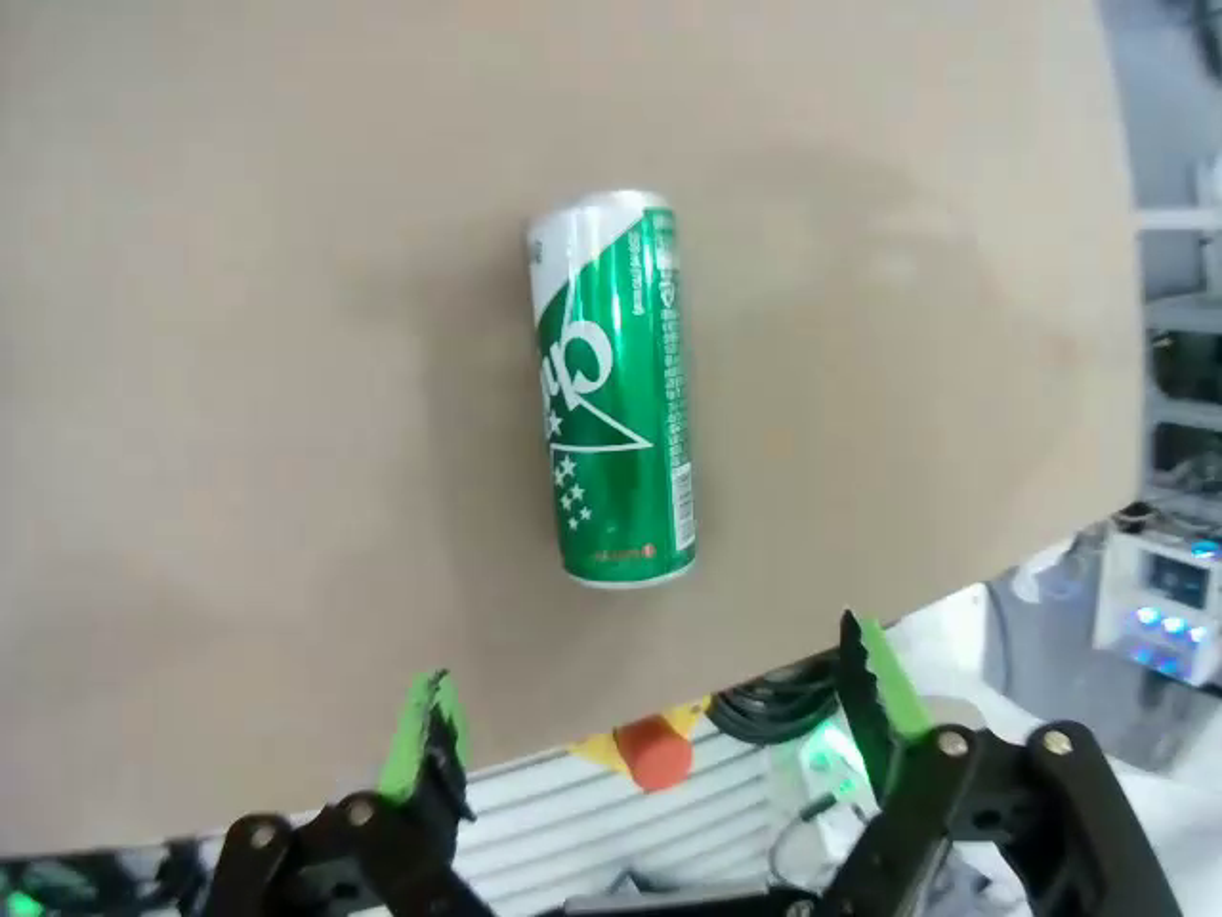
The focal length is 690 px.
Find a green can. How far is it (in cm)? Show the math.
Position in the image: (615, 388)
Edges: (598, 195), (627, 585)
Span in the image = sqrt((627 - 598)^2 + (585 - 195)^2) = 391 px
Actual span ≈ 13.2 cm
Distance from the camera = focal length * actual span / span in the image = 690 * 13.2 / 391 = 23.3 cm
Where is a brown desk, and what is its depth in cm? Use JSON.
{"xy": [228, 289], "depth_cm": 21.5}
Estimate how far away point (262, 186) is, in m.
0.212
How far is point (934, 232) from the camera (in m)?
0.319
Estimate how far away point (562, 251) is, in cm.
21.8
